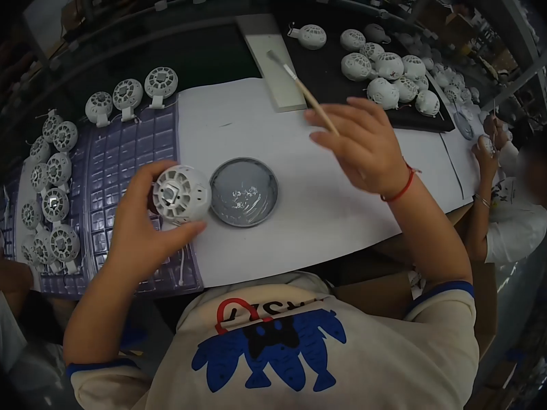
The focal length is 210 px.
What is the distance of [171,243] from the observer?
0.179m

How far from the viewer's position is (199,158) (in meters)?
0.306

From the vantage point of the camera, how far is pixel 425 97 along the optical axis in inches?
12.72

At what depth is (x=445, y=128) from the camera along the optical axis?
38.6cm

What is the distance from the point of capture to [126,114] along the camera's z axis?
29.0 cm

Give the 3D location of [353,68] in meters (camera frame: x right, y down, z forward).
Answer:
(0.152, -0.262, 0.320)

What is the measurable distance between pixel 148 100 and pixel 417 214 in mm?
477

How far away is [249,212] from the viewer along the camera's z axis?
0.295 m

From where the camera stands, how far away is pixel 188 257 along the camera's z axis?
0.892 feet

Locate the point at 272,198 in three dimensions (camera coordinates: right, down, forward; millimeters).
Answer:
(-1, -10, 308)

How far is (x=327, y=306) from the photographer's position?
24.8 centimetres

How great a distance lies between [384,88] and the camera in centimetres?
29.4

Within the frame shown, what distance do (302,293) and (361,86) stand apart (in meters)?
0.418

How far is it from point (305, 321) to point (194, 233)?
0.159 meters

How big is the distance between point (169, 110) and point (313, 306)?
0.396 meters

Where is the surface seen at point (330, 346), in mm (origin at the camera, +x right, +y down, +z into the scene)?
(61, 155, 185)

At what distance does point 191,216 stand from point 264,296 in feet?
0.689

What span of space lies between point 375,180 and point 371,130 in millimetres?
52
